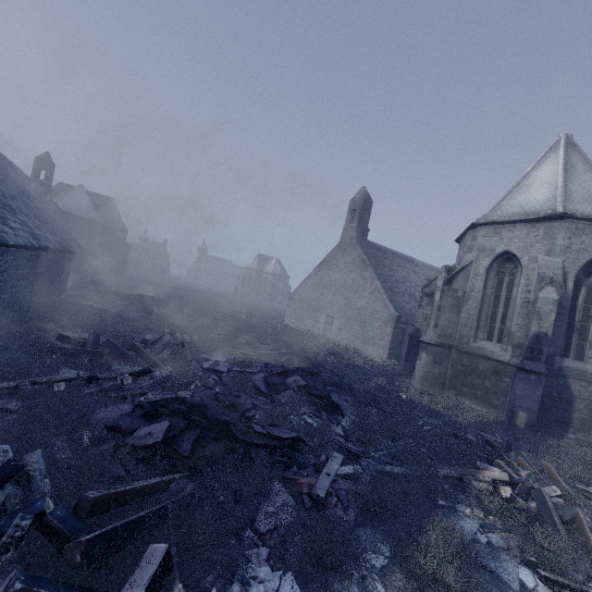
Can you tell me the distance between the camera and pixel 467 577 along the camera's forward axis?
11.6ft

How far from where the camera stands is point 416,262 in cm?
2905

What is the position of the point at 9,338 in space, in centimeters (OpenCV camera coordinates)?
(-867, 127, 896)

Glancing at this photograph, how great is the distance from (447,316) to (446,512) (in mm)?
8822

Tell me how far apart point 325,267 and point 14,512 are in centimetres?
2458

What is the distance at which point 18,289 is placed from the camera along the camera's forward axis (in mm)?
9789

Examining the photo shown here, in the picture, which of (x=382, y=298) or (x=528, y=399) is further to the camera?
(x=382, y=298)

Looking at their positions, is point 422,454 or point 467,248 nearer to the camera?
point 422,454

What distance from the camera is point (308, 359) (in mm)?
11703

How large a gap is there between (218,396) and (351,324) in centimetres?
1663

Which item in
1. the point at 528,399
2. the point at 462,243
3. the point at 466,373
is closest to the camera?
the point at 528,399

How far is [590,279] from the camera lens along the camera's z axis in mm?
10297

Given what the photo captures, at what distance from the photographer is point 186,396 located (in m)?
6.63

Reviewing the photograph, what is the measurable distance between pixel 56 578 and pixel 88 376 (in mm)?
4596

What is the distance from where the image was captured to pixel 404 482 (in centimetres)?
516

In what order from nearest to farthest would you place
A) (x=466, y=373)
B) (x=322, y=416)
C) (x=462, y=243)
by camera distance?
(x=322, y=416) → (x=466, y=373) → (x=462, y=243)

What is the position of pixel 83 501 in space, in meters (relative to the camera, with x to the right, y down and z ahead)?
(-2.12, 2.06, 2.96)

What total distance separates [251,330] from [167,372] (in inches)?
525

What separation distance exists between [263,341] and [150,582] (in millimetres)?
14251

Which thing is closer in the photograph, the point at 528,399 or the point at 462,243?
the point at 528,399

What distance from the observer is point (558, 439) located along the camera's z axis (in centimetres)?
935

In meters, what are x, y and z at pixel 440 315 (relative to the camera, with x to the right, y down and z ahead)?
(5.96, 0.82, 12.20)

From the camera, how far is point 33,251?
34.9 ft
